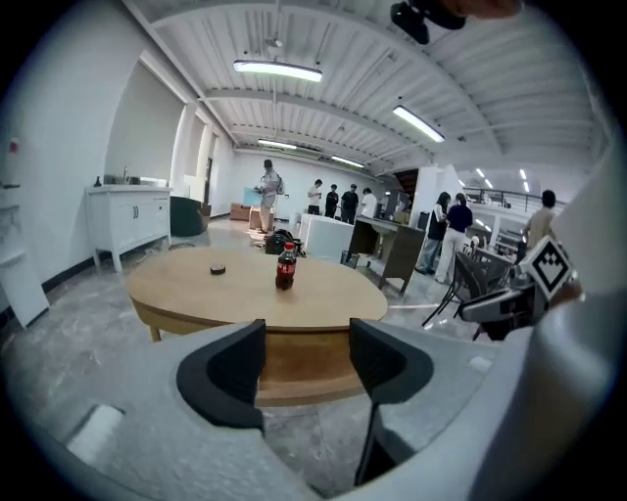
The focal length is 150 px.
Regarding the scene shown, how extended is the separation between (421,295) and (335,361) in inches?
72.50

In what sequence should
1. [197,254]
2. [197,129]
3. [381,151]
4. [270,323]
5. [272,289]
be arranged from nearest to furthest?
[270,323]
[272,289]
[197,254]
[197,129]
[381,151]

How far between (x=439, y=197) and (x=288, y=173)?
15.350 feet

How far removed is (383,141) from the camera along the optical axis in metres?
3.291

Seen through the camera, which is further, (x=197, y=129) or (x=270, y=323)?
(x=197, y=129)

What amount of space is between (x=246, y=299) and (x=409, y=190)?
662.2 cm

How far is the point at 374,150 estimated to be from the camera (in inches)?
156.44

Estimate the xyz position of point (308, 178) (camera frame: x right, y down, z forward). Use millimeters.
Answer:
(-70, -2599, 5217)

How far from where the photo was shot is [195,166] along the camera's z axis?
9.156ft

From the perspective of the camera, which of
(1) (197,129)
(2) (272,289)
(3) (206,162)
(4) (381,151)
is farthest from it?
(4) (381,151)

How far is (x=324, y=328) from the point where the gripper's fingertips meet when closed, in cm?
30.5

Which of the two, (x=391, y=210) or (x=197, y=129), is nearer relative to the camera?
(x=197, y=129)

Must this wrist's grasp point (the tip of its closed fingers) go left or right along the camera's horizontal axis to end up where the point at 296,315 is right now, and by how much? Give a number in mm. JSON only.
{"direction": "left", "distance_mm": 46}

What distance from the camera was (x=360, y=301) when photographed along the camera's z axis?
1.631ft

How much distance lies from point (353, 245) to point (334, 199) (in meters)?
3.044

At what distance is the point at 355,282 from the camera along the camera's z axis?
0.647 meters

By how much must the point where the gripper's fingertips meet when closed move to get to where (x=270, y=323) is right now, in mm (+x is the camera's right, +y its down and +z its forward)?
(-106, 136, 232)

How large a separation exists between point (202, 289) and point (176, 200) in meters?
2.287

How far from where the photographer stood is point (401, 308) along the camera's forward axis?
125.9 cm

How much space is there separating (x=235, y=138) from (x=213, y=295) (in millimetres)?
5776

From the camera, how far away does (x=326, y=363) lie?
14.26 inches

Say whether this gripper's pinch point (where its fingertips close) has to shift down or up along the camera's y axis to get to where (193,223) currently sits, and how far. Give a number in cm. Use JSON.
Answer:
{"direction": "up", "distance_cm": 46.6}

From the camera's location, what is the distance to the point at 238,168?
474.3 centimetres

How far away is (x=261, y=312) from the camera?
37.0 centimetres

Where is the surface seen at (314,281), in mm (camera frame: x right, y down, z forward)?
(20, 136, 594)

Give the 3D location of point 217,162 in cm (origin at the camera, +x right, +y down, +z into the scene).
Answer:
(-277.5, -255.3, 364.0)

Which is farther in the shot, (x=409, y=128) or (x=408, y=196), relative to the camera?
(x=408, y=196)
